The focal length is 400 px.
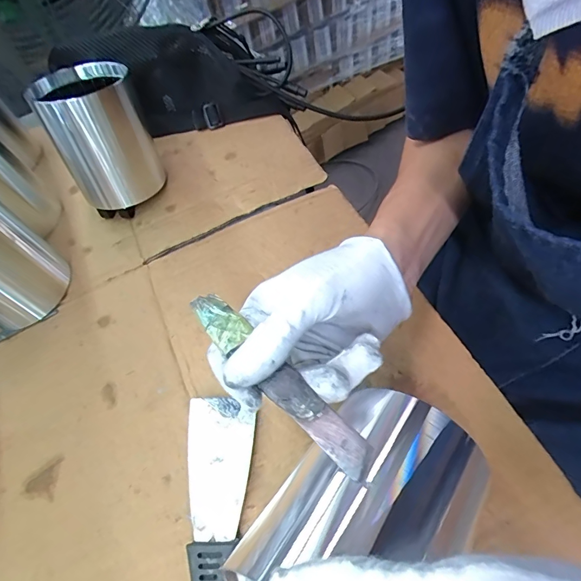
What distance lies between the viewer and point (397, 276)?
241mm

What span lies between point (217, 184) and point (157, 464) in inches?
11.13

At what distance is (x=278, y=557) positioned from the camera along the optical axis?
16.7cm

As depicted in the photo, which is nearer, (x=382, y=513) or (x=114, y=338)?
(x=382, y=513)

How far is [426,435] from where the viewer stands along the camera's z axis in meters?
0.207

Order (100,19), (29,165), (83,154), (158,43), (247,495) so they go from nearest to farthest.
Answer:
(247,495) → (83,154) → (158,43) → (29,165) → (100,19)

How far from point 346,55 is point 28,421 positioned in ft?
5.777

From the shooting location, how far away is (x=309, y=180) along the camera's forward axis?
16.39 inches

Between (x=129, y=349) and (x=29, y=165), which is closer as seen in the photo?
(x=129, y=349)

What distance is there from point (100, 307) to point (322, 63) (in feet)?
5.136

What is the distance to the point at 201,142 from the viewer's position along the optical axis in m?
0.475

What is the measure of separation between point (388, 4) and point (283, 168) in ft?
5.229

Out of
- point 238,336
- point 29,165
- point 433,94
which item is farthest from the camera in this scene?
point 29,165

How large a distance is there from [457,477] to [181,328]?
238 mm

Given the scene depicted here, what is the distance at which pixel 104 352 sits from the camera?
344 mm

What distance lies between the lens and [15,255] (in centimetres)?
35.2

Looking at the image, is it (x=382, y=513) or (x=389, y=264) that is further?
(x=389, y=264)

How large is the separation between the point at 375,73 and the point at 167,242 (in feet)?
5.384

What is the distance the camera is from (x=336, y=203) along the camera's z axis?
0.395m

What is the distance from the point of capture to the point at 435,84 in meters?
0.313

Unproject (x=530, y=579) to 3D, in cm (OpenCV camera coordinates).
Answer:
(6.6, 7.9, 10.9)

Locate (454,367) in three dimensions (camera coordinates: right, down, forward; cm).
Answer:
(12.2, 5.7, 29.4)

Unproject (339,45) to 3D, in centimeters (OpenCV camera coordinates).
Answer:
(19.7, -98.1, 159.6)
